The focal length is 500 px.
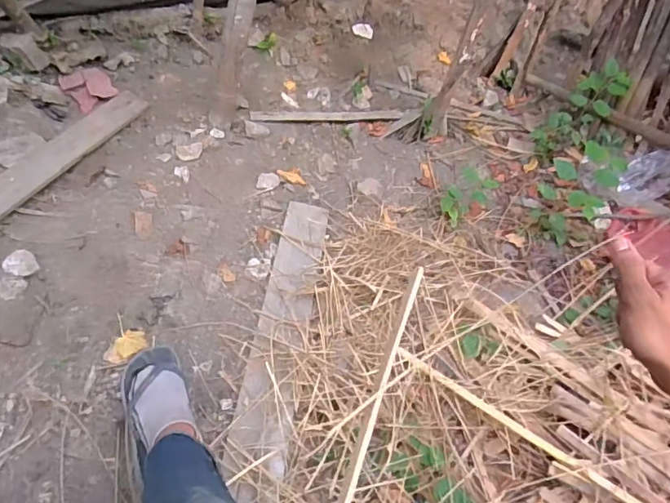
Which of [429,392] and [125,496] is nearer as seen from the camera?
[125,496]

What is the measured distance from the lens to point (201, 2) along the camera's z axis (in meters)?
1.49

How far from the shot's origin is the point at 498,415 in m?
0.92

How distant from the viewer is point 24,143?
3.741ft

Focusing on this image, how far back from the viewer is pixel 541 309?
1.15m

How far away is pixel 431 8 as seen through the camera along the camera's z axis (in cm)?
187.9

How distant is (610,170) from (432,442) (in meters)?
0.87

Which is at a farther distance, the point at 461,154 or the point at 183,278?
the point at 461,154

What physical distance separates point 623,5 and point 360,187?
933mm

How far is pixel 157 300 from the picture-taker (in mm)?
1039

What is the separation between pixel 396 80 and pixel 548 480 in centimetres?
130.8

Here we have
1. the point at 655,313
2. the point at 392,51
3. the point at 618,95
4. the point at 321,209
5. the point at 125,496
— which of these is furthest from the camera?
the point at 392,51

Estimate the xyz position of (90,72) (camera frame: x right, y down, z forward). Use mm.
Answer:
(-676, -496, 1349)

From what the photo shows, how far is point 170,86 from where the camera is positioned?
142.2cm

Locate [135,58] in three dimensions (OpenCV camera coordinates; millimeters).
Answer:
(-581, -562, 1428)

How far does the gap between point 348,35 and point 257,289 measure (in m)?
1.06

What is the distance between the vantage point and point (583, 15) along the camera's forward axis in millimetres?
2018

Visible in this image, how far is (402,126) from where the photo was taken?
1.56 meters

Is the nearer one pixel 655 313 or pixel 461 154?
pixel 655 313

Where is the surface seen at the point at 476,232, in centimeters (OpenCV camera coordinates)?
(36.5, -5.0, 132.2)

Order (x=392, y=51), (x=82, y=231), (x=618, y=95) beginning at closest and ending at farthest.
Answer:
(x=82, y=231), (x=618, y=95), (x=392, y=51)

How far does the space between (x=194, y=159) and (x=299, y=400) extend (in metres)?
0.72

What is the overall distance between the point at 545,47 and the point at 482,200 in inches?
36.90
